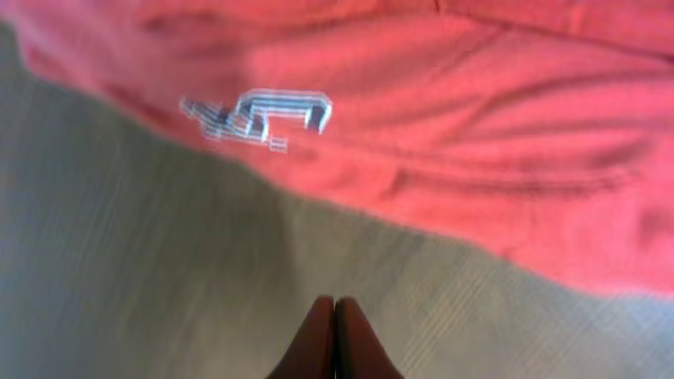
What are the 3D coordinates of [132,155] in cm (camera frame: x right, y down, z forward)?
(-12.9, -2.1, 21.7)

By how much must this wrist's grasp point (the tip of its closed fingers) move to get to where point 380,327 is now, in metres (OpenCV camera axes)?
(0.025, 0.039, 0.084)

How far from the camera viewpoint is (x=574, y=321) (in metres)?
0.153

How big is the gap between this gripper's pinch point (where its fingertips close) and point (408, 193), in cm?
8.8

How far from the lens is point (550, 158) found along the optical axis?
150 millimetres

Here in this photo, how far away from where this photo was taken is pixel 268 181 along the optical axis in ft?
0.626

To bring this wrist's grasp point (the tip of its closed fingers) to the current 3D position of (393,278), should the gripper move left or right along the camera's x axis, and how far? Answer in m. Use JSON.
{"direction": "right", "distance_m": 0.031}

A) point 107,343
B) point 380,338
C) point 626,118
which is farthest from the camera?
point 107,343

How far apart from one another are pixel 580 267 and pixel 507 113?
0.075 meters

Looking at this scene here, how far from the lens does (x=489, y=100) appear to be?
153 millimetres

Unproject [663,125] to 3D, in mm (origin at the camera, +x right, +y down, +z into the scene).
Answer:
(131, -25, 135)

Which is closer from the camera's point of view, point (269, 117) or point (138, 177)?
point (269, 117)

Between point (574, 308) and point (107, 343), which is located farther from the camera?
point (107, 343)

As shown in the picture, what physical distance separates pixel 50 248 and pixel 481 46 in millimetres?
309

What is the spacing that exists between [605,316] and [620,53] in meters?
0.112

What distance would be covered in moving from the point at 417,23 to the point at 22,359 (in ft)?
1.210

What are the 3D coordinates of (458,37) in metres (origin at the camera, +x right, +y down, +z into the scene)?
(0.057, -0.069, 0.155)

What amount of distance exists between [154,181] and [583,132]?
0.231 metres

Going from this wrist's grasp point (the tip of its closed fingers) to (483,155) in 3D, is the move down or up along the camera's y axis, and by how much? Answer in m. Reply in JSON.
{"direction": "up", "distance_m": 0.050}

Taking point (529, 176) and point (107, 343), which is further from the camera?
point (107, 343)

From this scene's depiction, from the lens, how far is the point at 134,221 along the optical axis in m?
0.221

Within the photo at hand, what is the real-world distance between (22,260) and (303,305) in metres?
0.229

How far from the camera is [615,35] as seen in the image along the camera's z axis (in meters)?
0.136

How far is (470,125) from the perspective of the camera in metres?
0.157

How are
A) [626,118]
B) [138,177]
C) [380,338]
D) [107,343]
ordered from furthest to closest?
[107,343] → [138,177] → [380,338] → [626,118]

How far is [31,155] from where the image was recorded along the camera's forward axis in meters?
0.244

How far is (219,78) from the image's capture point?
0.193 m
